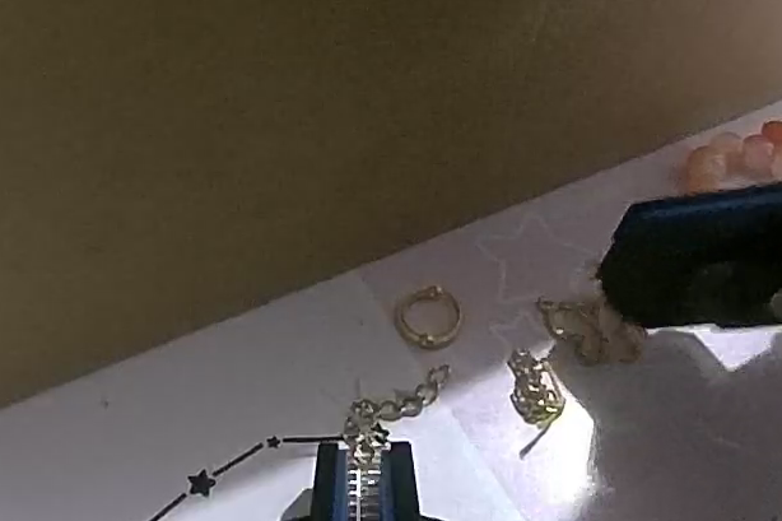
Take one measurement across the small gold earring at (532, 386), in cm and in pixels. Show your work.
Real size ≈ 1.7 cm
Edge pixels: (517, 349), (549, 427)
Size in the image = √((549 - 517)² + (427 - 349)²) = 84 px
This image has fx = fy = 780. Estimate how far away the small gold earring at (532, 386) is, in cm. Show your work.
Distance from the camera = focal length · real size / size in the image = 780 · 1.7 / 84 = 15.8 cm
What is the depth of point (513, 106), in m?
0.141
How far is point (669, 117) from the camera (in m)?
0.176
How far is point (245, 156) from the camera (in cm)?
11.7
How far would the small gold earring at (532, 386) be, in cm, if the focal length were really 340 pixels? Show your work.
Distance from the camera = focal length · real size / size in the image = 340 · 1.7 / 84 = 6.9 cm
